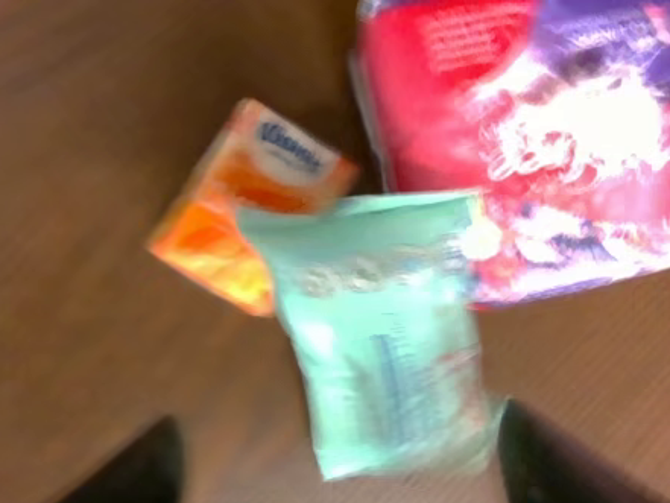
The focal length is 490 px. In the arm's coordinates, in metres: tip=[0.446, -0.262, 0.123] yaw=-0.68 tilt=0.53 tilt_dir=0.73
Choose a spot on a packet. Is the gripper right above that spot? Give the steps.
Packet: pixel (266, 169)
Spot straight below the gripper: (301, 375)
Gap right in the image ≈ -0.017 m
Gap up in the image ≈ 0.086 m
Image right, in the arm's axes = (cos(yaw), sin(yaw)) = (cos(-0.68), sin(-0.68)) = (0.778, -0.629)
Image up, in the arm's axes = (-sin(yaw), cos(yaw)) = (0.629, 0.778)
Move = gap right × image right + gap up × image up = -0.017 × (0.778, -0.629) + 0.086 × (0.629, 0.778) = (0.041, 0.078) m
Goal = tip + move = (0.446, -0.262) + (0.041, 0.078) = (0.487, -0.184) m
Length of the move = √(0.041² + 0.078²) = 0.088 m
Lined up (within 0.02 m)? 0.088 ≥ 0.02, so no
